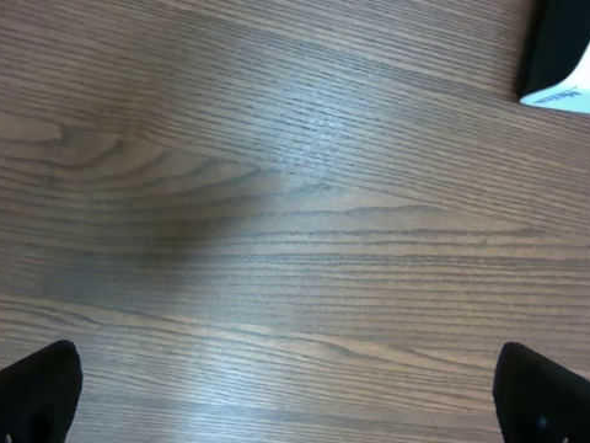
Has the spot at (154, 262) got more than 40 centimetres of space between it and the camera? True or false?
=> False
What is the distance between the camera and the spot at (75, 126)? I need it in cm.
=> Roughly 25.8 centimetres.
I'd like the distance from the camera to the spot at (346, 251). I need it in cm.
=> Maybe 31.2 centimetres.
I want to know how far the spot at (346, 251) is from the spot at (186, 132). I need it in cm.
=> It's about 14.8 centimetres.
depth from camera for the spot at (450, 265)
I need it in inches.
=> That's 13.1 inches.
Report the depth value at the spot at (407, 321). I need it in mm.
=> Roughly 337 millimetres from the viewpoint.
